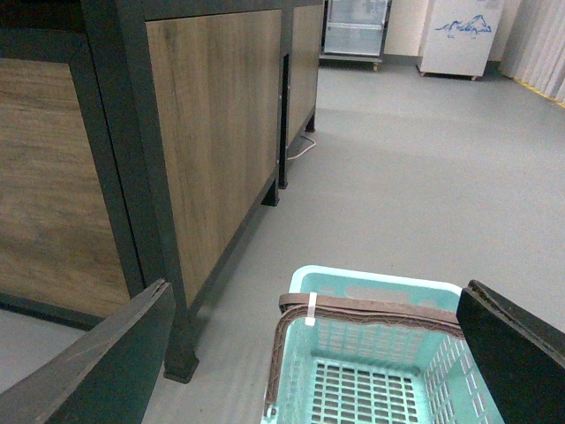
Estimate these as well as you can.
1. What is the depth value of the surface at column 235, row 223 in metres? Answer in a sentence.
The depth of the surface at column 235, row 223 is 0.775 metres.
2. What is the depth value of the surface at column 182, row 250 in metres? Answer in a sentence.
The depth of the surface at column 182, row 250 is 0.516 metres.
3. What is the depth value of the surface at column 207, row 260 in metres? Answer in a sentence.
The depth of the surface at column 207, row 260 is 0.648 metres.
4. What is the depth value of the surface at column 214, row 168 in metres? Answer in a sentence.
The depth of the surface at column 214, row 168 is 0.595 metres.
